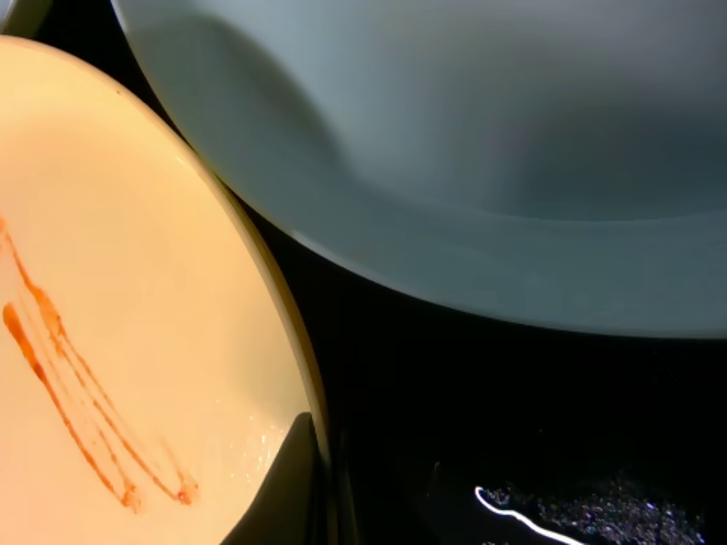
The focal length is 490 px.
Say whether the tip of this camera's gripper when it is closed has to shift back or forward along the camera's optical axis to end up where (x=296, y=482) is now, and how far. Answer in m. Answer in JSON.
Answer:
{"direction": "back", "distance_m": 0.028}

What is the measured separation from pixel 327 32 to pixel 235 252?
48mm

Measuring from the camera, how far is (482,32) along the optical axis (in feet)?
0.285

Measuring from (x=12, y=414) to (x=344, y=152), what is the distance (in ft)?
0.388

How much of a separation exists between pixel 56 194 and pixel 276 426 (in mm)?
78

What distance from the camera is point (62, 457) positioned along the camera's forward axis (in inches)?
4.87

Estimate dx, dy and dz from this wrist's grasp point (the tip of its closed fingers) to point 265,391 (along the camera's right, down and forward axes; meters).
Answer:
(-0.011, -0.010, 0.007)

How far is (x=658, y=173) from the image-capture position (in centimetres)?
8.1

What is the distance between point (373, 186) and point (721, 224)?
0.056m

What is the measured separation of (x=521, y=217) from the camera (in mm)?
90

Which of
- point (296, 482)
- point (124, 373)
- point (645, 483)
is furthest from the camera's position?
point (124, 373)

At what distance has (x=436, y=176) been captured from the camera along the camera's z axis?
94 mm

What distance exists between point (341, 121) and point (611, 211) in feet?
0.168

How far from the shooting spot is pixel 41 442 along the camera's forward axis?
0.413ft

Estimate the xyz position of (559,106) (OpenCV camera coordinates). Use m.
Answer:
(0.032, -0.027, 0.084)

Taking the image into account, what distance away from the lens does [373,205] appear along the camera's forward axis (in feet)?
0.317

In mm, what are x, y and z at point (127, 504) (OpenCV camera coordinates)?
(-59, 58, 118)

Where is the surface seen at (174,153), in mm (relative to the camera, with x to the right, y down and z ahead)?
(-40, -25, 101)

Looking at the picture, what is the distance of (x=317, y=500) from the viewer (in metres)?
0.068

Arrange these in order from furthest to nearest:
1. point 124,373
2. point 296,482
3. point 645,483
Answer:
point 124,373 > point 645,483 > point 296,482

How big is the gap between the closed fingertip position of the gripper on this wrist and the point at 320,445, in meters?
0.012

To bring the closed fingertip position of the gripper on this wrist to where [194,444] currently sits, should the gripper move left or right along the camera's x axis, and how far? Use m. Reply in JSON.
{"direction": "left", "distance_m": 0.029}

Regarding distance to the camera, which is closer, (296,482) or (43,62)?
(296,482)

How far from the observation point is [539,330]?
0.299 feet

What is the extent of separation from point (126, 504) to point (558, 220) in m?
0.119

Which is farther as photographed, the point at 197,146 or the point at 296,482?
the point at 197,146
